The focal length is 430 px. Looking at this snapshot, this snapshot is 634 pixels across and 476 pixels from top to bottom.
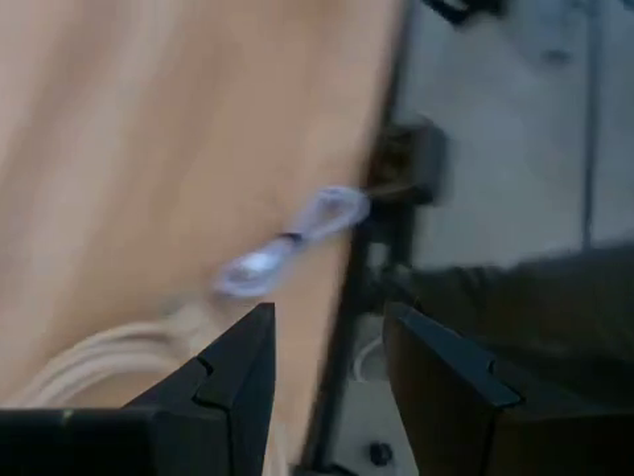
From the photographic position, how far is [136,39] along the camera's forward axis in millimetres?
222

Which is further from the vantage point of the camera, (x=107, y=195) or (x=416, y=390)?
(x=107, y=195)

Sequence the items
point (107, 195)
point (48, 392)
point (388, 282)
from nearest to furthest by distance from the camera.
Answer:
point (48, 392), point (107, 195), point (388, 282)

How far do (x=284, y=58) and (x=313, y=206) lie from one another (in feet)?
0.317

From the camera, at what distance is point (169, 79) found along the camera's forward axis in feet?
0.749

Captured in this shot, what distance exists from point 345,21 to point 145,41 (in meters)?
0.143

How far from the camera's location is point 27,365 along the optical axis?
174 millimetres

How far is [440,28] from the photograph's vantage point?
0.355 metres

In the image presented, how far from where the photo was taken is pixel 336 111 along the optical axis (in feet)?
0.932

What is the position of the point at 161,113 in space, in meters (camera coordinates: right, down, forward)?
(-0.083, -0.067, 0.223)

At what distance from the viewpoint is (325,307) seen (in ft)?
0.840

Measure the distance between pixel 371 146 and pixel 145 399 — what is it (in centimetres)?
25.5

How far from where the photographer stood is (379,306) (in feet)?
0.910

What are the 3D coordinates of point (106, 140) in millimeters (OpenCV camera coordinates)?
(-105, -48, 206)

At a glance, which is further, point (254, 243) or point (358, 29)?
point (358, 29)

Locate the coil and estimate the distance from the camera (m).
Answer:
(114,360), 0.192 m

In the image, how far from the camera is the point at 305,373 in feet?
0.796

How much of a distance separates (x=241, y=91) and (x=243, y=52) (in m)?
0.026
